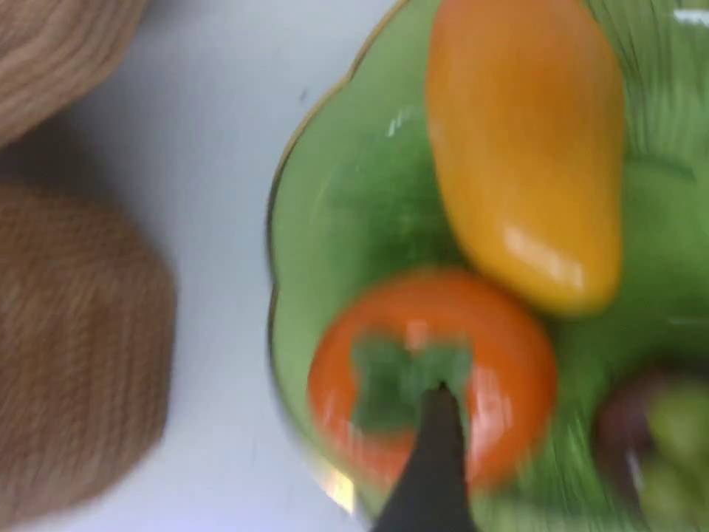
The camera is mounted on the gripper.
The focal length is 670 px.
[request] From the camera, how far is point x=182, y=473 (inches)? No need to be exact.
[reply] From where the picture was taken, point x=182, y=473 is about 13 inches away.
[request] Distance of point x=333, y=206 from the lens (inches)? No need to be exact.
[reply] Point x=333, y=206 sits 11 inches from the camera.
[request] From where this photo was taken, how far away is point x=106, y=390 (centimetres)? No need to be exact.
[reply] Measured from the camera, point x=106, y=390 is 30 centimetres away.
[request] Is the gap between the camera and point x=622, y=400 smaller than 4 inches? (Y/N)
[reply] N.
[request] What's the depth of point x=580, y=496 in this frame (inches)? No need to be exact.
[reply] Point x=580, y=496 appears at a camera distance of 10 inches.
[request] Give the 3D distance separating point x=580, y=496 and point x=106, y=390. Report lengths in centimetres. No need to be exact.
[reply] A string stretched from point x=580, y=496 to point x=106, y=390 would measure 20 centimetres.
